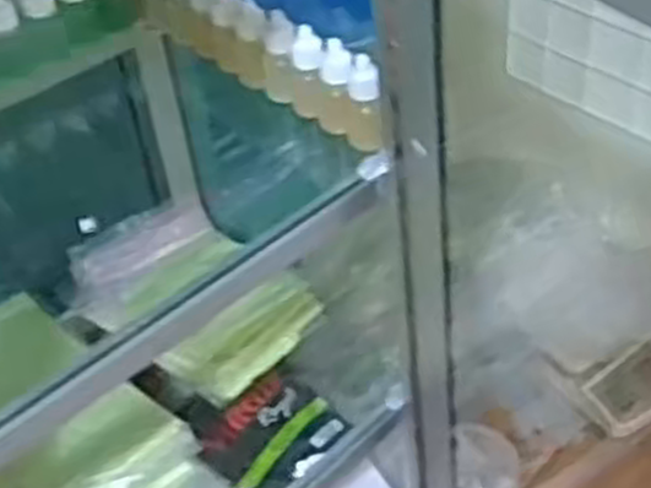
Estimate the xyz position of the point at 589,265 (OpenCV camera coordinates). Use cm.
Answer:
(25.6, 2.3, 93.6)

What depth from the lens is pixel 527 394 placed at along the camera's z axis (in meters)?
0.93

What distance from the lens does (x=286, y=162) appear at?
33.21 inches

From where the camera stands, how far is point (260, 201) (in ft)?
2.71

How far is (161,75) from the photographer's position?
0.73 m

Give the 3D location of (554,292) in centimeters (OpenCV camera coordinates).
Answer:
(22.2, 4.8, 94.2)

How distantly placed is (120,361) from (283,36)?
19.7cm

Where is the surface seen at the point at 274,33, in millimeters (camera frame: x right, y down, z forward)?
(-28, -120, 570)

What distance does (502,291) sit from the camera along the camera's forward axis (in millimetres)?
947

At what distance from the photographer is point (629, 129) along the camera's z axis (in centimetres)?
93.1

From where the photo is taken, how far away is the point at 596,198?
998 millimetres

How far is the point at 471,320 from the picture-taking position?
94.5cm

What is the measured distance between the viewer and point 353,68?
53.4cm

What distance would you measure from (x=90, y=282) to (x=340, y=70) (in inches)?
12.26
